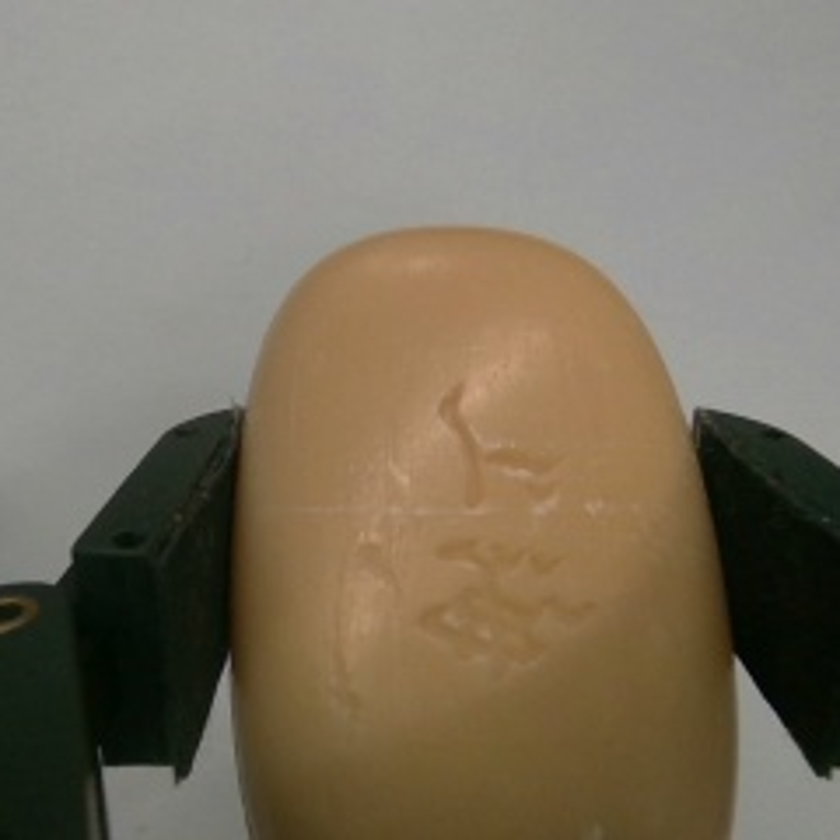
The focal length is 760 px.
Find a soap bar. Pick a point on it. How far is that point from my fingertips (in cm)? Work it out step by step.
Where the fingertips would meet: at (453, 470), depth ≈ 11.4 cm
Soap bar: at (484, 656), depth ≈ 7.2 cm
Ahead = object depth − fingertip depth = 7.2 − 11.4 = -4.2 cm
Right of the fingertips ≈ 0.0 cm
Down from the fingertips ≈ 1.5 cm
Straight-line distance = √(ahead² + right² + down²) = √((-4.2)² + 0.0² + 1.5²) = 4.5 cm
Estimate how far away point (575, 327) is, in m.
0.091
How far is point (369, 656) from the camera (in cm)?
7.3
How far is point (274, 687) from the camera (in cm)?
7.5
